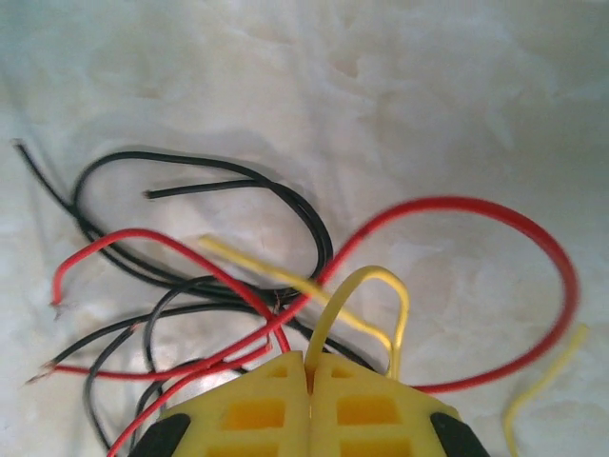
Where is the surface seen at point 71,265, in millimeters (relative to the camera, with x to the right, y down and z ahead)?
(-109, 15, 173)

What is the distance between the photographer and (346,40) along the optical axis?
6.06 inches

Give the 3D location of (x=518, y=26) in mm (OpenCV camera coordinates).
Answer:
(85, -82, 147)

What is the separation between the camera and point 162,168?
16.6 cm

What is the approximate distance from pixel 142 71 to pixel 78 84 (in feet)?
0.101

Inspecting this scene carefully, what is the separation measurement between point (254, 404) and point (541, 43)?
16.8 centimetres

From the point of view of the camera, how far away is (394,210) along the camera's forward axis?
158 mm

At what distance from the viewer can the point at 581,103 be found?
147 mm

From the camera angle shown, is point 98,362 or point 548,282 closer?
point 548,282

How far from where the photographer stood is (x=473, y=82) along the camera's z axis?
0.150m

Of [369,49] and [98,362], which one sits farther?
[98,362]

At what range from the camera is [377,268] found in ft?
0.516

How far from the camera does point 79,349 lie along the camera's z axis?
0.581ft

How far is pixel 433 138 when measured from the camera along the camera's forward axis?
154mm

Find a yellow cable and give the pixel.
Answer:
(370, 272)
